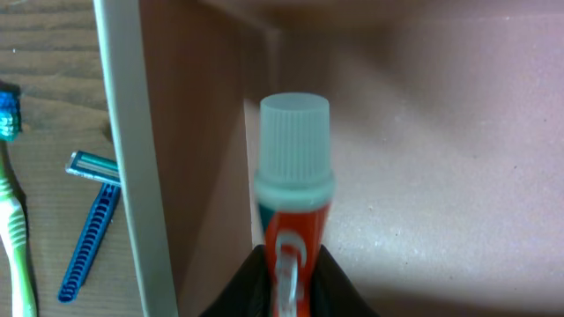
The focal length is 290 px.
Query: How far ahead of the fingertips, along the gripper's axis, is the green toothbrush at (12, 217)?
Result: 7.3 cm
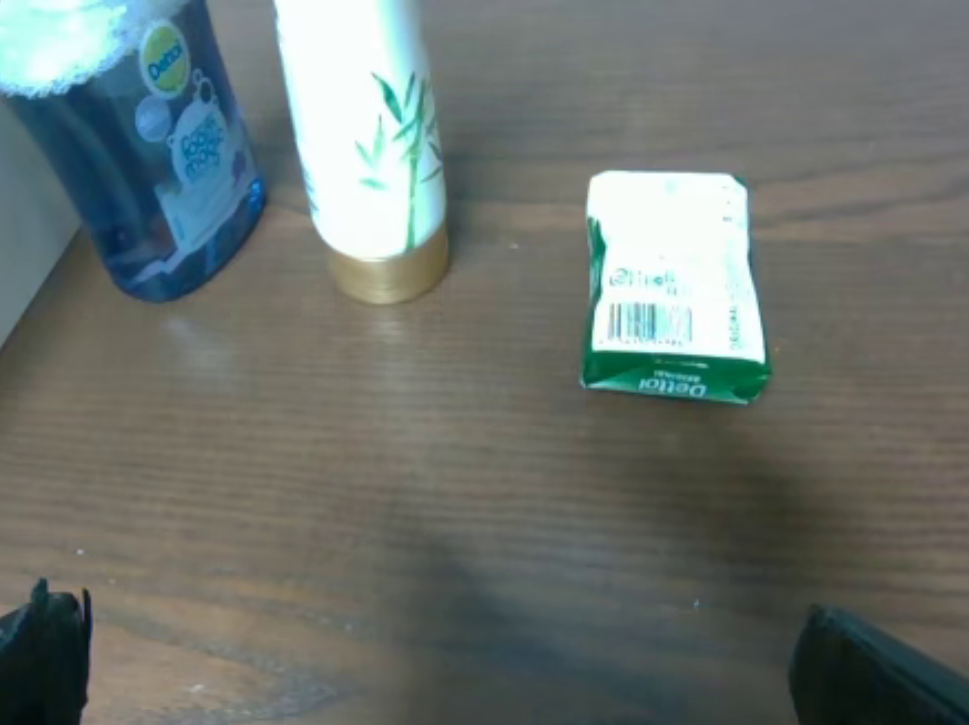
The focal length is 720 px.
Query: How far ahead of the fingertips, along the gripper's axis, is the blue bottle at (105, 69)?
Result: 16.3 cm
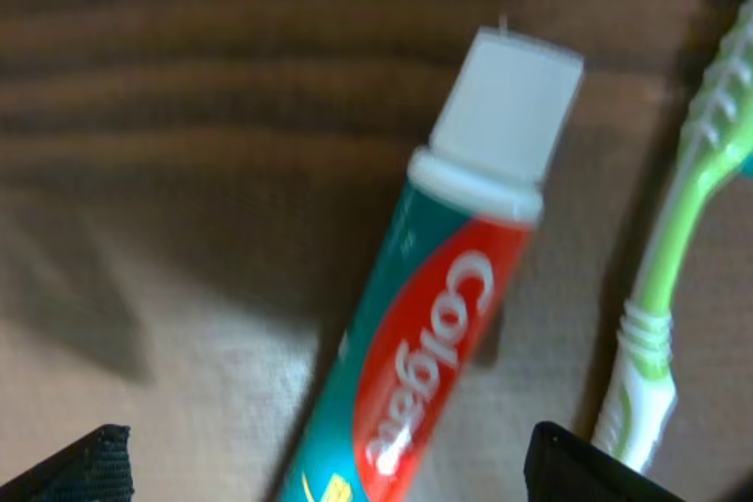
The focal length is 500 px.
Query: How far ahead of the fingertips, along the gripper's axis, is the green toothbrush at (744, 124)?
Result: 0.9 cm
